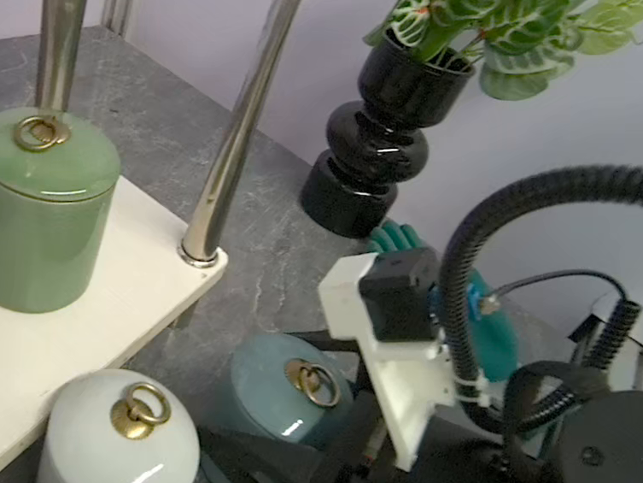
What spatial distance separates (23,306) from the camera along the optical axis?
29.6 cm

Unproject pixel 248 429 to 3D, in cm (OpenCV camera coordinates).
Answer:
(-4.0, 9.4, 30.9)

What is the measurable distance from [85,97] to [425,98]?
36.8cm

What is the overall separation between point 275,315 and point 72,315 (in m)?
0.214

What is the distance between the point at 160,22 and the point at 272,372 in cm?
63.1

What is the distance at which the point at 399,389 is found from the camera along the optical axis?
273mm

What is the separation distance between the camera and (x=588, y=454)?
9.05 inches

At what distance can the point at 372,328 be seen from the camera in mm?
264

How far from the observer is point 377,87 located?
57.3 cm

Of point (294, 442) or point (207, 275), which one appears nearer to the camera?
point (294, 442)

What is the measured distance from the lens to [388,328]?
262 millimetres

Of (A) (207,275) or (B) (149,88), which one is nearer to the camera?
(A) (207,275)

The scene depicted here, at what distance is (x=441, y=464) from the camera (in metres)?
0.281

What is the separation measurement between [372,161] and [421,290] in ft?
1.180

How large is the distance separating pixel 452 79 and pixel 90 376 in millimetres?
414

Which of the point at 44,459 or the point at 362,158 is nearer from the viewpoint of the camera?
the point at 44,459

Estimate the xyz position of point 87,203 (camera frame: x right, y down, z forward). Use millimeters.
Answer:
(-119, -19, 277)

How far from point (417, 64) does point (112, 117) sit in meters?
0.323

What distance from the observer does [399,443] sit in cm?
27.3

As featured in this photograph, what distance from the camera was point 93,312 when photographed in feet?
1.065

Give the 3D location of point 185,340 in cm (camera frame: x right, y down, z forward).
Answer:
(-10.4, 7.2, 43.4)

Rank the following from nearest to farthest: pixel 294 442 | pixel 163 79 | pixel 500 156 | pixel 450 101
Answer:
pixel 294 442 → pixel 450 101 → pixel 500 156 → pixel 163 79

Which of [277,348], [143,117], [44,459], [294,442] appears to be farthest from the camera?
[143,117]
